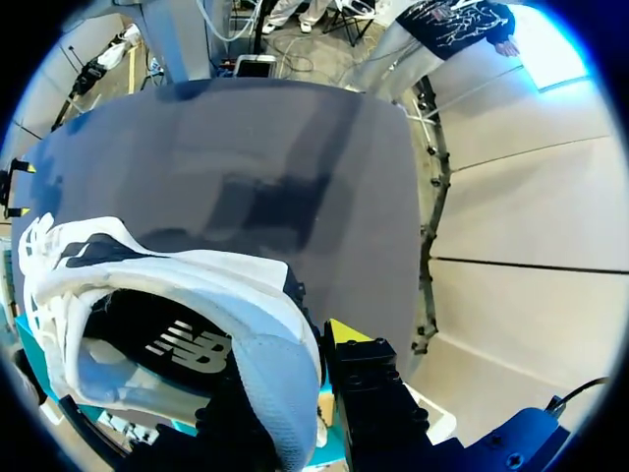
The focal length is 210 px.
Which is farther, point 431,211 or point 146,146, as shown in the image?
point 431,211

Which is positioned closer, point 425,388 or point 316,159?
point 316,159

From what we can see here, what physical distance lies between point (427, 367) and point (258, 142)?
6.086 ft

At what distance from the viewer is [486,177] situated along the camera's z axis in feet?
3.436

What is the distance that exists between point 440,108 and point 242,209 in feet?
6.235

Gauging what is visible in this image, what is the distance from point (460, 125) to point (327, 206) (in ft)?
5.700

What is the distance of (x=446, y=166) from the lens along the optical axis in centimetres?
148.6

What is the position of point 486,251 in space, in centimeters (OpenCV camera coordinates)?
(99.7, 6.0, 89.1)

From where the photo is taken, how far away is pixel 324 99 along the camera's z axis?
1.405 ft

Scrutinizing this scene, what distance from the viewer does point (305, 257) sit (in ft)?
1.358

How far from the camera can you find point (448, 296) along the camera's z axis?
47.10 inches

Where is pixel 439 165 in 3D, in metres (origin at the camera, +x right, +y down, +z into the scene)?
(1.141, -0.676, 1.533)

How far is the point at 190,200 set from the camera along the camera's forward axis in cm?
35.0

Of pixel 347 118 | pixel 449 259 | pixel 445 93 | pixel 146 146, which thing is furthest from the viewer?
pixel 445 93

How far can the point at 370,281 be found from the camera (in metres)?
0.455

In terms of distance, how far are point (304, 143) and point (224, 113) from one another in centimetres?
19.4

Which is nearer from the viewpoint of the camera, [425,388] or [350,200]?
[350,200]

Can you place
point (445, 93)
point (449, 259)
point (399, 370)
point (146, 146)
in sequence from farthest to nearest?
point (445, 93)
point (449, 259)
point (399, 370)
point (146, 146)

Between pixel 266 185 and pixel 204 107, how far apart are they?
247 mm

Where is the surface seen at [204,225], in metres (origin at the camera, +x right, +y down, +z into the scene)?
(-0.206, -0.029, 0.359)

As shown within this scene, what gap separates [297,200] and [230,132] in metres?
0.208

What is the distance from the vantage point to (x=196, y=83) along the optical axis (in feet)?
1.110

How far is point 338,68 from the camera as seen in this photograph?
4.204ft
